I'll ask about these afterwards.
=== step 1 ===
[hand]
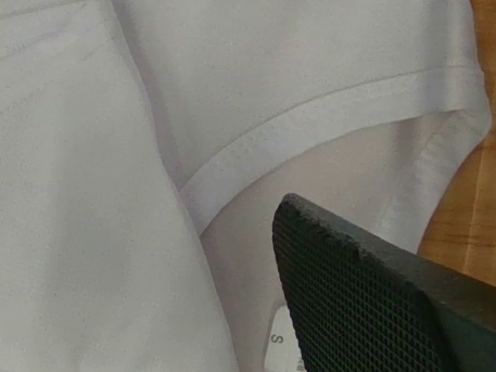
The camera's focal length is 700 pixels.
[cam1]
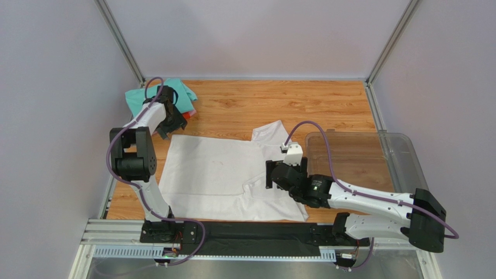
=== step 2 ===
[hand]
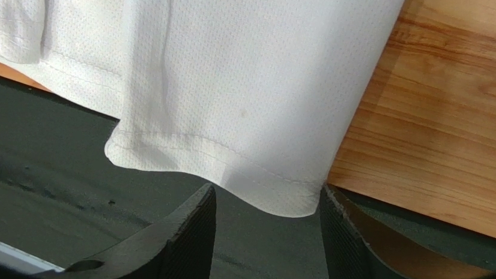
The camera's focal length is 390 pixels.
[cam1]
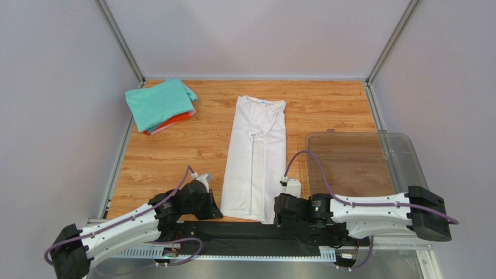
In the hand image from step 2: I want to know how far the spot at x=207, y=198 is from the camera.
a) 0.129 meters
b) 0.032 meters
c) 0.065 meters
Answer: a
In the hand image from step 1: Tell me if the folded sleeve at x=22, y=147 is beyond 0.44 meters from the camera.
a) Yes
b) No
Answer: b
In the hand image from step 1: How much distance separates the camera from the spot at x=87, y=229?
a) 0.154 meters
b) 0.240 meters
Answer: b
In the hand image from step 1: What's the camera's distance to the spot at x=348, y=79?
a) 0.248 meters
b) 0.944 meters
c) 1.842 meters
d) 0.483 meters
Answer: a
